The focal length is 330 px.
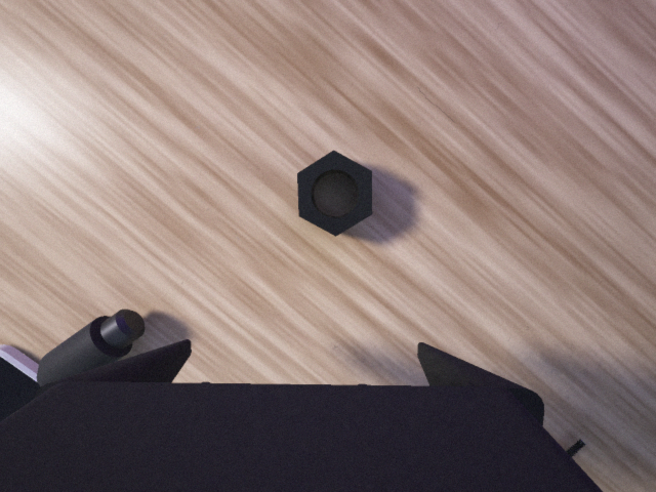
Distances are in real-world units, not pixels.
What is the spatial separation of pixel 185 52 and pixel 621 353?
10.13 inches

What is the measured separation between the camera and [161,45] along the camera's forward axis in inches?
6.01

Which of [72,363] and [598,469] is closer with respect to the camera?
[72,363]

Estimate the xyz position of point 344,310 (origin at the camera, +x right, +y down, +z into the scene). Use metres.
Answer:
(0.009, 0.032, 0.166)

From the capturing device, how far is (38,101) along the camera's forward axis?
158mm

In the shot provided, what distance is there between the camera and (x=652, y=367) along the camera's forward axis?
0.17m

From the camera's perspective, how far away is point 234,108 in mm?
155

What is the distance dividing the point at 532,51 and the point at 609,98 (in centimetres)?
4.1

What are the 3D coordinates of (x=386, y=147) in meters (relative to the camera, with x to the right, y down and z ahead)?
(0.028, -0.047, 0.155)

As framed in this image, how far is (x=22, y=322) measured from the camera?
172 mm

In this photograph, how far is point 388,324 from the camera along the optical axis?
0.17m

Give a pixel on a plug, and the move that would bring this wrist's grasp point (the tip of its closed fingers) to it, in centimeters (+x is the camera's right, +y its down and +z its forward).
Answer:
(92, 346), offset (-9.7, 0.7, 2.3)

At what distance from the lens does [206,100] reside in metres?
0.15

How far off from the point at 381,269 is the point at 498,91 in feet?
0.32

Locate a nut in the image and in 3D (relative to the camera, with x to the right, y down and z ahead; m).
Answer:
(317, 171), at (-0.005, -0.032, 0.141)

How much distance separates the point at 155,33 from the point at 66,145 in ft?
0.23

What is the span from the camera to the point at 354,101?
15.3 centimetres
